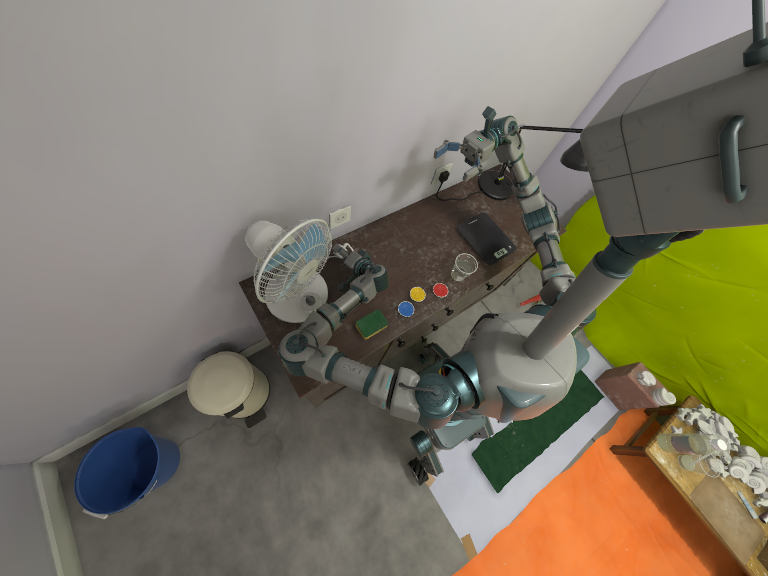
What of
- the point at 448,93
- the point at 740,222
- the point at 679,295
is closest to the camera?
the point at 740,222

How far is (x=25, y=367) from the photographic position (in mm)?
821

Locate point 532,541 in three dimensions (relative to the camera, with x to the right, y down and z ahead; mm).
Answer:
(706, 1204, 1451)

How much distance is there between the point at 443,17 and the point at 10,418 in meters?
1.675

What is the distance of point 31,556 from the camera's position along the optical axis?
108.6cm

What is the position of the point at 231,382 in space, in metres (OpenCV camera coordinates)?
(-0.609, 0.377, 1.219)

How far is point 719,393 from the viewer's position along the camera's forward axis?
1.535 m

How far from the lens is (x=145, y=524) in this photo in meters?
1.295

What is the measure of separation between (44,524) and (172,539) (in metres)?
0.458

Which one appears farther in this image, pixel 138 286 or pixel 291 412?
pixel 291 412

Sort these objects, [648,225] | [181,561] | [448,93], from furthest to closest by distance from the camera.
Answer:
[181,561], [448,93], [648,225]

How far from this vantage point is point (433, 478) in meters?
1.509

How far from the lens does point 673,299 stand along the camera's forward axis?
1.514 metres

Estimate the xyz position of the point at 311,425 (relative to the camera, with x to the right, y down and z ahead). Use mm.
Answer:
(-365, 693, 1538)

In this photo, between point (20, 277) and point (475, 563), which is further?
point (475, 563)

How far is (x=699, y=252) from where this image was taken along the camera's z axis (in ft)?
4.418

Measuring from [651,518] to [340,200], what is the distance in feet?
7.147

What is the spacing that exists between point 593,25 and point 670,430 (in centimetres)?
178.0

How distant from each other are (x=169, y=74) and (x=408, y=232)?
2.881 ft

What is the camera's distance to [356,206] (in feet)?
3.581

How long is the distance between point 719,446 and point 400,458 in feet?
4.339

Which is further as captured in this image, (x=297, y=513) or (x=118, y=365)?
(x=297, y=513)

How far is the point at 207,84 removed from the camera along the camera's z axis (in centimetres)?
53.0
